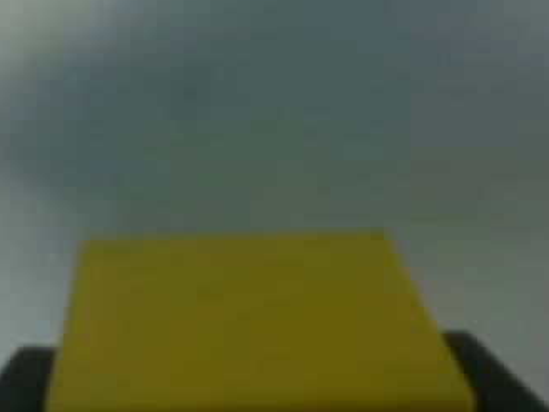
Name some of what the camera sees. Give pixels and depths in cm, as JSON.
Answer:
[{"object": "yellow cube", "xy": [256, 374], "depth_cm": 10.8}]

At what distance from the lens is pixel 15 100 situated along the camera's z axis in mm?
160

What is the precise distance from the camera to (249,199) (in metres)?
0.17

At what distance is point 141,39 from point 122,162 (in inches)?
0.82

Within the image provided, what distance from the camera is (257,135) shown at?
0.17 m

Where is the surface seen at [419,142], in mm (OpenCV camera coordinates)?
(24, -11, 170)

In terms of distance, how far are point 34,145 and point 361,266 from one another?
2.42 inches

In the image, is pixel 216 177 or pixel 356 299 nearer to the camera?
pixel 356 299

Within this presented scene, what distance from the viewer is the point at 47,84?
0.524 feet

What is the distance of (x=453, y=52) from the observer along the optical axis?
0.17 metres

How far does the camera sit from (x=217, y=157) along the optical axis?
167 mm

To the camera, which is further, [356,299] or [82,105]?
[82,105]

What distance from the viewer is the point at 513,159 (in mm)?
172

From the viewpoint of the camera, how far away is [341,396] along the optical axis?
0.10 metres

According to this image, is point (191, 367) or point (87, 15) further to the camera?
point (87, 15)

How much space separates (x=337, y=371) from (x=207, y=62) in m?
0.07

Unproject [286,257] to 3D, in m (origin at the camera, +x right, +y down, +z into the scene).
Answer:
(0.001, 0.007, 0.133)

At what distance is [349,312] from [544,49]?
6.8 cm
